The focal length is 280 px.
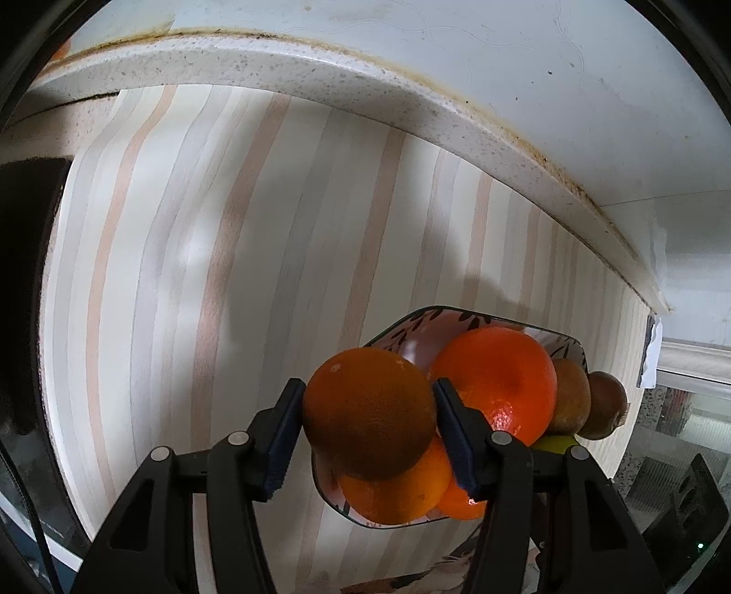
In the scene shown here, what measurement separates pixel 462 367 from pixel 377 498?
0.077m

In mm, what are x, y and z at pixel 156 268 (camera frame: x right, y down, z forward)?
(-119, -23, 124)

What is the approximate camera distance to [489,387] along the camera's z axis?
11.8cm

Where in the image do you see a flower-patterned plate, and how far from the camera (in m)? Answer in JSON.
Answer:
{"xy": [411, 320], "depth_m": 0.146}

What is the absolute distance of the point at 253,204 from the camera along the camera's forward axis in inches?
5.53

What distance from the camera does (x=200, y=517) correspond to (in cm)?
13.5

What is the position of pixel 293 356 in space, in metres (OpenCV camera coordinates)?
(-0.042, 0.027, 0.154)

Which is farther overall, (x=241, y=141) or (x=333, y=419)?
(x=241, y=141)

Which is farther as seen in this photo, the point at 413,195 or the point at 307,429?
the point at 413,195

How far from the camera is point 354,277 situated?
0.535ft

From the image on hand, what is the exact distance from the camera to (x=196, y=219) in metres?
0.130

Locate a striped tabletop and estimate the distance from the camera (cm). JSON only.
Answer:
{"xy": [229, 274], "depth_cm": 13.9}

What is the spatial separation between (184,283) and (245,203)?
0.056 metres

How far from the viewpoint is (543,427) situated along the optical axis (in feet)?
0.411

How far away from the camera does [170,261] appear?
0.417 ft

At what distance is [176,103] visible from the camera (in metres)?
0.113

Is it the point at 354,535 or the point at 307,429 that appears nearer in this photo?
the point at 307,429

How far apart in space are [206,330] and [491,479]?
149mm

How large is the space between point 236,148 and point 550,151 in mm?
215
